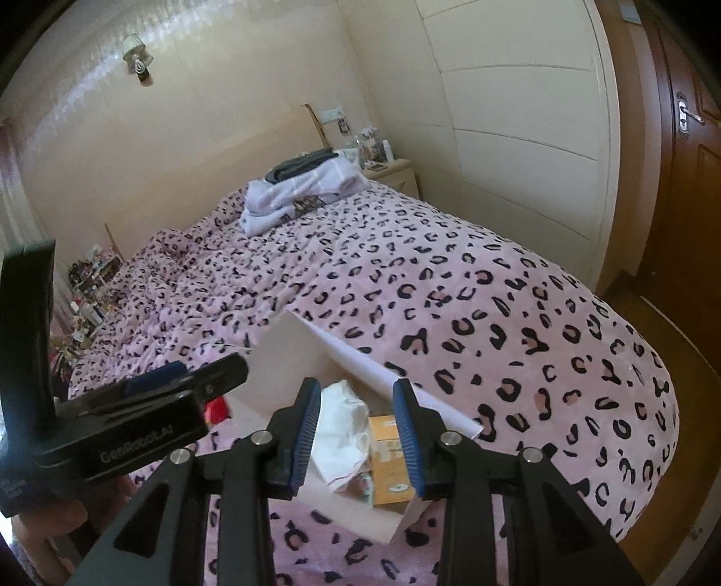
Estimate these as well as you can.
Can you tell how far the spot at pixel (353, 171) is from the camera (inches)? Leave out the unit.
38.3
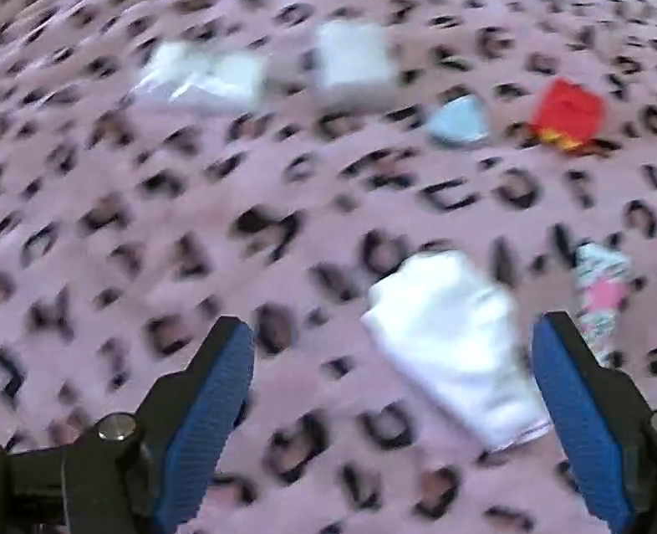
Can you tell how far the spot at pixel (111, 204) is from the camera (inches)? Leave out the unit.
13.5
